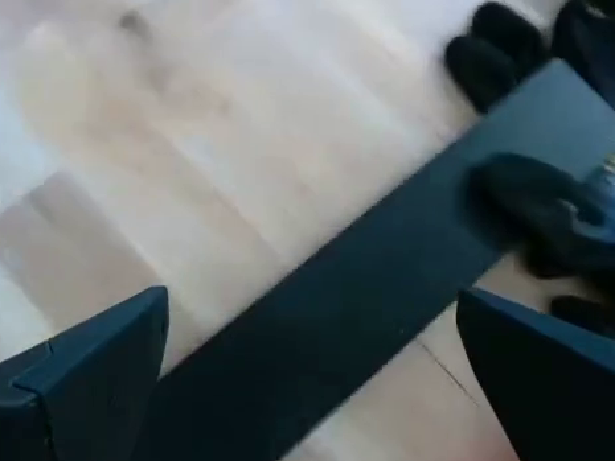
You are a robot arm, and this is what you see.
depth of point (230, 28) 21 centimeters
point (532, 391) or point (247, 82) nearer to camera Point (532, 391)
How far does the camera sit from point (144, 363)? 9 centimeters
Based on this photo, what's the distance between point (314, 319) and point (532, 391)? 9 centimeters
